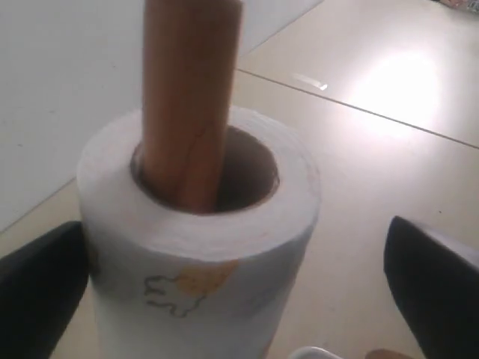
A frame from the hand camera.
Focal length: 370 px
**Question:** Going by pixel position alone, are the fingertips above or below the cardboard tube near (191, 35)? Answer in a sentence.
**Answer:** The fingertips appear below the cardboard tube near (191, 35) in the image.

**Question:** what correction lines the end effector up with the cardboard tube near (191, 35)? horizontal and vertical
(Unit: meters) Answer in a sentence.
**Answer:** To face the cardboard tube near (191, 35) head-on, the hand should translate 0.011 m to the left and 0.070 m up.

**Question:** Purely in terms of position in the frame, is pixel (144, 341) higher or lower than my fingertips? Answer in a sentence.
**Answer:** In the frame, pixel (144, 341) appears lower than the fingertips.

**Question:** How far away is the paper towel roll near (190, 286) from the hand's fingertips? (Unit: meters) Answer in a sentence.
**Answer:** Distance from the claw tips to the paper towel roll near (190, 286) is estimated at 0.036 m.

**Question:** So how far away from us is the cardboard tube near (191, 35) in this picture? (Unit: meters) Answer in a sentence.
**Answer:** Seen from the camera, the cardboard tube near (191, 35) lies at a depth of 0.076 m.

